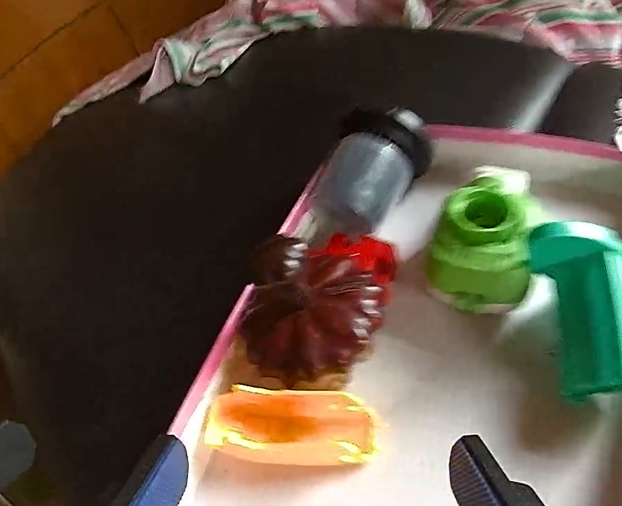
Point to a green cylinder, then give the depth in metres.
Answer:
[600,310], 0.127 metres

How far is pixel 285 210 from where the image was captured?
0.284 metres

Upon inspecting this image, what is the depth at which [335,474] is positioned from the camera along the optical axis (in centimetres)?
15.4

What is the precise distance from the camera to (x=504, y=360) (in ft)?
0.533

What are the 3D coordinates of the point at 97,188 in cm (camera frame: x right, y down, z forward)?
(-23.7, -7.9, 43.0)

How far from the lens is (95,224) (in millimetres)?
374

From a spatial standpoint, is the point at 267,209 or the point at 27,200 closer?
the point at 267,209

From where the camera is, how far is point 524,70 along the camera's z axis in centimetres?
33.1

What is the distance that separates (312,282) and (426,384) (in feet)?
0.211

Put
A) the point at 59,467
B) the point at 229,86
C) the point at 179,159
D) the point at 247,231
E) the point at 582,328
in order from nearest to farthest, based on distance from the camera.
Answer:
1. the point at 582,328
2. the point at 59,467
3. the point at 247,231
4. the point at 179,159
5. the point at 229,86

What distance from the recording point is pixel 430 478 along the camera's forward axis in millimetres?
141

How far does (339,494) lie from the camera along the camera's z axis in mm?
147

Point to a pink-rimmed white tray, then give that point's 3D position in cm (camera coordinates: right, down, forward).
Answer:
(525, 143), at (11.9, -6.6, 21.4)

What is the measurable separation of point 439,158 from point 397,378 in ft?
0.449

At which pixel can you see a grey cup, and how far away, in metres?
[372,172], 0.210 metres

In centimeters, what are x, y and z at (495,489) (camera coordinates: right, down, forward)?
(4.2, 5.1, 7.7)

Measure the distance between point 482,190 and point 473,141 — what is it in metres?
0.067

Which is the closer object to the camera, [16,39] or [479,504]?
[479,504]

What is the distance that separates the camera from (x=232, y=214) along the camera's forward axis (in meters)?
0.301

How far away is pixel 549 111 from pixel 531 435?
0.261 m
